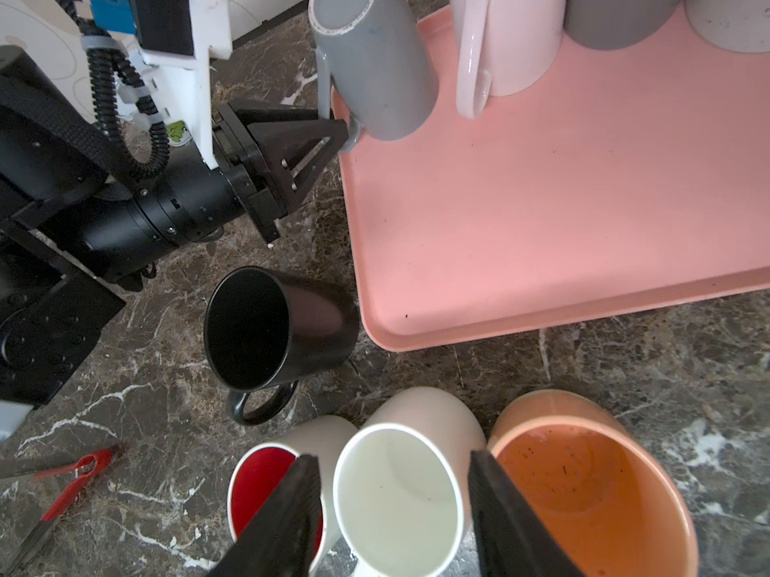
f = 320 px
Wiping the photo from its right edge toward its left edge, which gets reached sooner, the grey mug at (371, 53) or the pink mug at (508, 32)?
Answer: the pink mug
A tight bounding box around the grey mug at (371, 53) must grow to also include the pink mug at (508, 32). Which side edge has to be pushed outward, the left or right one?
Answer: right
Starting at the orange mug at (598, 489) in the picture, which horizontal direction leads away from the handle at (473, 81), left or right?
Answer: right
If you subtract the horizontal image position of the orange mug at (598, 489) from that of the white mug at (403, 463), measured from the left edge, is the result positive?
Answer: no
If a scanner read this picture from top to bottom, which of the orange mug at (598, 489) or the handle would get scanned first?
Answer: the handle
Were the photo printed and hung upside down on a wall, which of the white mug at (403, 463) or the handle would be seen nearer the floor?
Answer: the handle
